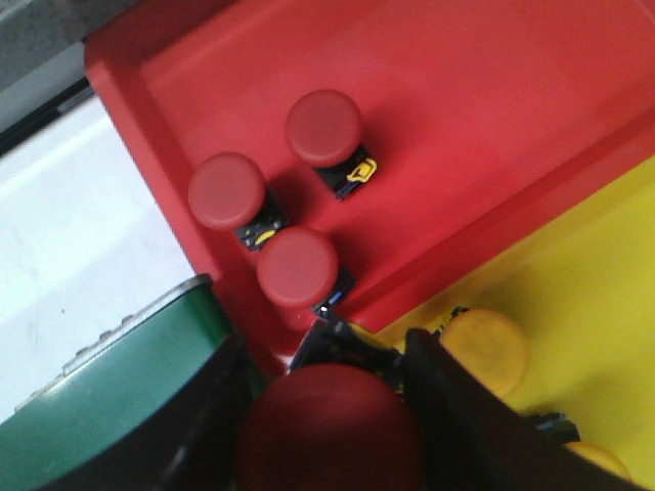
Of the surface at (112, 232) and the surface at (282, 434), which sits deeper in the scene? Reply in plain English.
Looking at the surface at (112, 232) and the surface at (282, 434), the one further back is the surface at (112, 232).

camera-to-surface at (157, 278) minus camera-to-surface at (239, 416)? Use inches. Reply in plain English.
Compared with the surface at (239, 416), the surface at (157, 278) is farther from the lens by 8.9 inches.

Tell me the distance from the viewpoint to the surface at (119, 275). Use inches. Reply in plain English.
Seen from the camera, the surface at (119, 275) lies at a depth of 12.9 inches.

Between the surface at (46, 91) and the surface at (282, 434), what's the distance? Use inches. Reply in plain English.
Measured in 3D, the distance from the surface at (46, 91) to the surface at (282, 434) is 13.0 inches.

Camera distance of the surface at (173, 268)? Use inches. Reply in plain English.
The camera's distance to the surface at (173, 268) comes out to 12.7 inches.

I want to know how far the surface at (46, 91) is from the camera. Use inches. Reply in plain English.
The range from the camera to the surface at (46, 91) is 13.4 inches.

